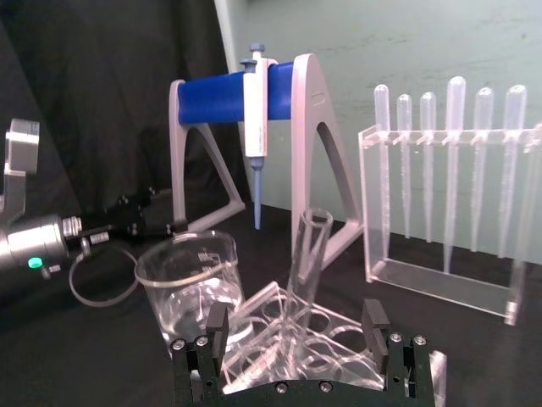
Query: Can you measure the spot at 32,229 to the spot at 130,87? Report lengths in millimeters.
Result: approximately 555 millimeters
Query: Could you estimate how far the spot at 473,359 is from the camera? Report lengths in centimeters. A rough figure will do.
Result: approximately 29 centimeters
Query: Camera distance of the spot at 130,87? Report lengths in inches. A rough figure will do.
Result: approximately 33 inches
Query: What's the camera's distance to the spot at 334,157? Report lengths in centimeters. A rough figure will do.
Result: approximately 47 centimeters
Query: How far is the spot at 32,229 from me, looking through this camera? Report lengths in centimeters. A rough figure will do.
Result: approximately 39 centimeters
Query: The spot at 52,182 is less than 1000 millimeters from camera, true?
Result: yes
